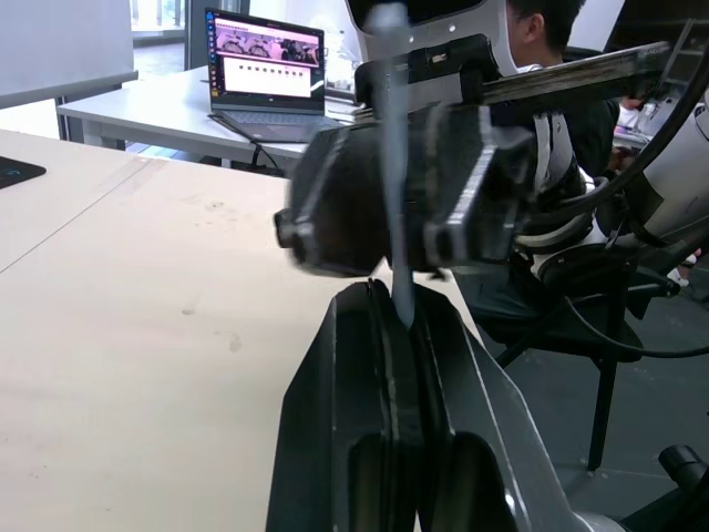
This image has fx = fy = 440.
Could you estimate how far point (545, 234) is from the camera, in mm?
290mm
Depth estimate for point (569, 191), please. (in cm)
24.1cm
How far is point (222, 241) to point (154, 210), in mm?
99mm
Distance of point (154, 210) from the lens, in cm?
48.8cm
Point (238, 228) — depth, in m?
0.488m
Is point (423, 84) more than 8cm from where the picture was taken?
Yes
